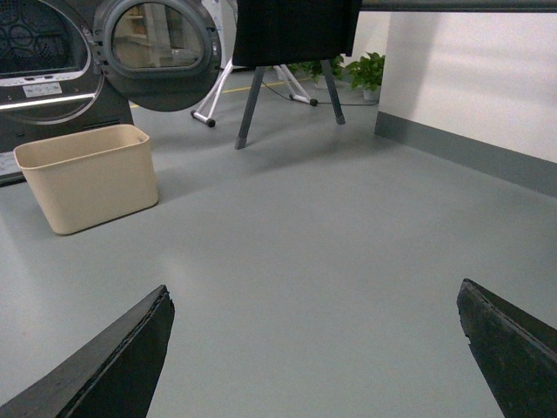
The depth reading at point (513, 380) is 7.9 centimetres.
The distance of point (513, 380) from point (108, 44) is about 147.9 centimetres.
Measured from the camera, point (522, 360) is 7.5 centimetres away.
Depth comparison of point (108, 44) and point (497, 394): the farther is point (108, 44).
